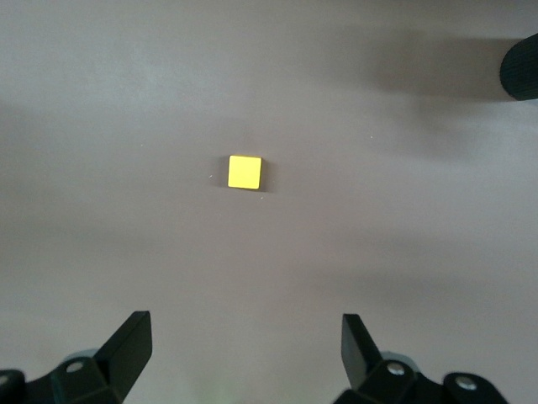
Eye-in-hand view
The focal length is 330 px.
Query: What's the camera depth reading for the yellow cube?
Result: Roughly 52.0 cm.
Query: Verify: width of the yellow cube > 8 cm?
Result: no
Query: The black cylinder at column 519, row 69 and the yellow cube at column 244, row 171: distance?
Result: My estimate is 44.2 cm.
